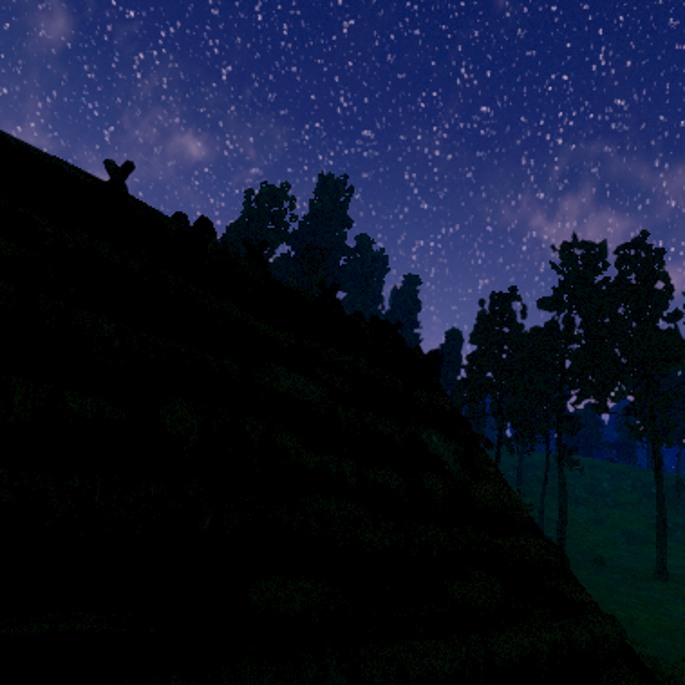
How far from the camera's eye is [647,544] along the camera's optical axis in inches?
3106

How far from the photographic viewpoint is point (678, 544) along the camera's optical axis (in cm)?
7874

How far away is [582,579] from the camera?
52.9 metres

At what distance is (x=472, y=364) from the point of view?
74715 millimetres

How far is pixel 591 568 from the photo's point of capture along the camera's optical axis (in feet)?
206

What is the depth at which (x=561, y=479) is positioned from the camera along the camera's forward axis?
6333 cm

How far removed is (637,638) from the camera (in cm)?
3466

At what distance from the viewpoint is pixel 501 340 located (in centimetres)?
7126

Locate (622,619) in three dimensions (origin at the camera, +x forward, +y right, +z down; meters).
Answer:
(38.47, 17.56, 16.72)

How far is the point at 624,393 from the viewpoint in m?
67.7
